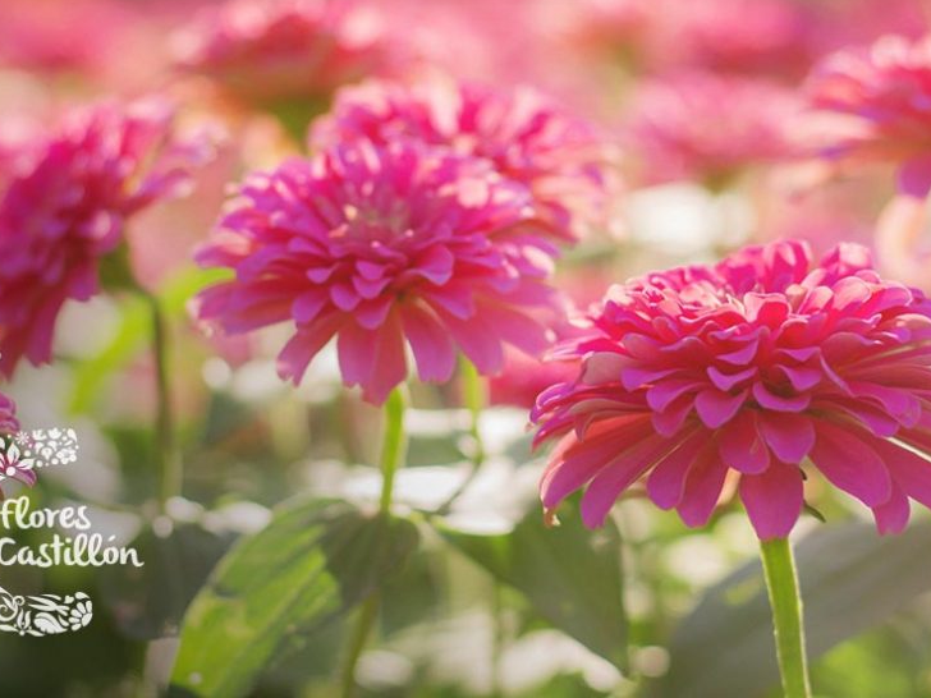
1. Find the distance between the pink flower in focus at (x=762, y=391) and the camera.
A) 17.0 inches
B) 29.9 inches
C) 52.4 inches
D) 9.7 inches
A
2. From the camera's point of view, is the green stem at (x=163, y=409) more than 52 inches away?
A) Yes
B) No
B
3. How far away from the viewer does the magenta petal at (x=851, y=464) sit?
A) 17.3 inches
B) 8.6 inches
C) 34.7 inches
A
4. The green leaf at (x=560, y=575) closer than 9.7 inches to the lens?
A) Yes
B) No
B
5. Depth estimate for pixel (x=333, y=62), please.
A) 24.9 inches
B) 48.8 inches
A
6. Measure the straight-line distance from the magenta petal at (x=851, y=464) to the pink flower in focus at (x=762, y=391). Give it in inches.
1.0 inches.
